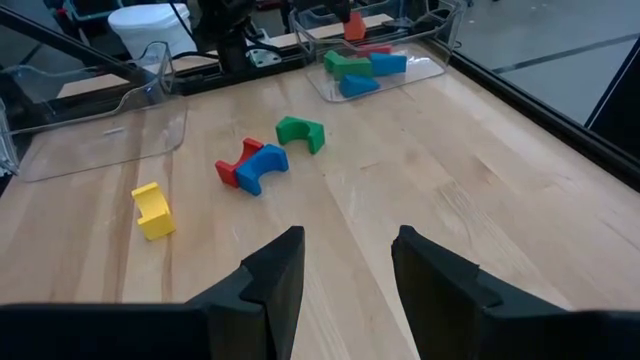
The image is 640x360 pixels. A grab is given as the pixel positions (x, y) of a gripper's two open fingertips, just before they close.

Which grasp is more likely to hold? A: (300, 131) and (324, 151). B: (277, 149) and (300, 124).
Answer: B

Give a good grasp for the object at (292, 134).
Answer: [[270, 137], [332, 139]]

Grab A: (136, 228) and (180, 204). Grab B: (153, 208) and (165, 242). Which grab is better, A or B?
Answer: A

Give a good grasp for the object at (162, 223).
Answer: [[135, 224], [177, 205]]

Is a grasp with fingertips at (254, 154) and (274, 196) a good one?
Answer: No

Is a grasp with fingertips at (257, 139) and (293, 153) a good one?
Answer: No

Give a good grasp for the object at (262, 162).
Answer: [[231, 159], [268, 176]]

